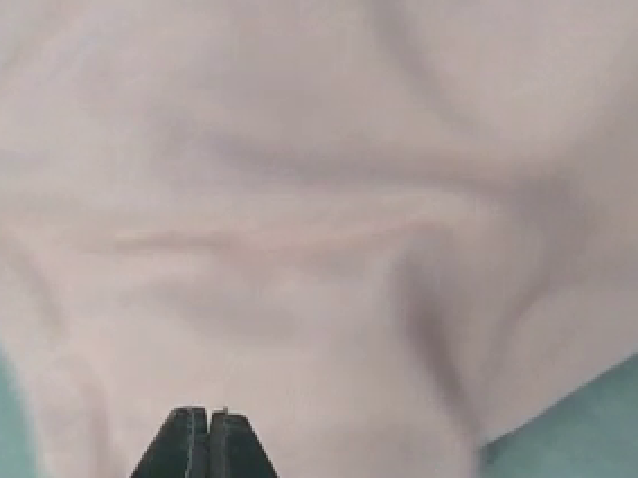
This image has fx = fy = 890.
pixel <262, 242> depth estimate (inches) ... 9.9
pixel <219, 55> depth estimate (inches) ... 10.1
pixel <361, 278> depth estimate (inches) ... 9.8
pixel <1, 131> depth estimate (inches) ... 10.6
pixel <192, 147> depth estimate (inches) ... 10.1
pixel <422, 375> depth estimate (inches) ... 9.6
